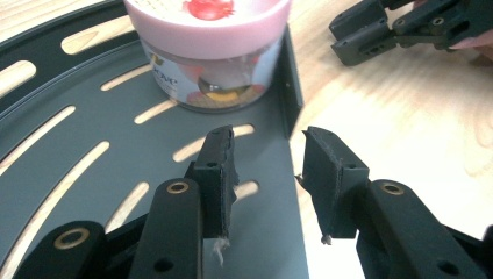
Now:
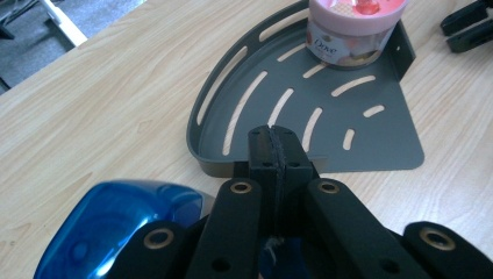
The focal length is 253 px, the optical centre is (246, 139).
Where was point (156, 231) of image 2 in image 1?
on the gripper
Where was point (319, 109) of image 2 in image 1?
[143, 187]
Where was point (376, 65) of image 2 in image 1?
[257, 108]
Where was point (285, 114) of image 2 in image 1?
[79, 192]
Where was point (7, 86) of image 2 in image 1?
out of view
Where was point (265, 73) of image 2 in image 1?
[71, 111]
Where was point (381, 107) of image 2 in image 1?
[254, 186]
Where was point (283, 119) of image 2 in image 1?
[70, 204]
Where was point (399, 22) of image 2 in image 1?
[286, 42]
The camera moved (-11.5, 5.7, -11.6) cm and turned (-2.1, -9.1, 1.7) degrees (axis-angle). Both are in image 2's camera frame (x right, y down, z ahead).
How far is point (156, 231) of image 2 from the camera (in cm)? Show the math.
Same point in image 1: it moves with the camera, so can't triangulate
Depth by eye ≈ 6.0 cm
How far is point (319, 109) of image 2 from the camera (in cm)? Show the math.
Same point in image 1: (143, 187)
Lens distortion: small
Corrected for the turn = (143, 187) rotated by (2.1, 9.1, -1.7) degrees = (189, 178)
Parallax in x = 189 − 319 = -130 px
Pixels from centre = 189 − 246 = -57 px
Depth = (focal length × move right − pixels from centre × move ahead) ÷ parallax = (253 × (-11.5) − (-57) × (-11.6)) ÷ (-130) = (-2909.5 − 661.2) ÷ (-130) = -3570.7 ÷ (-130) = 27.5 cm
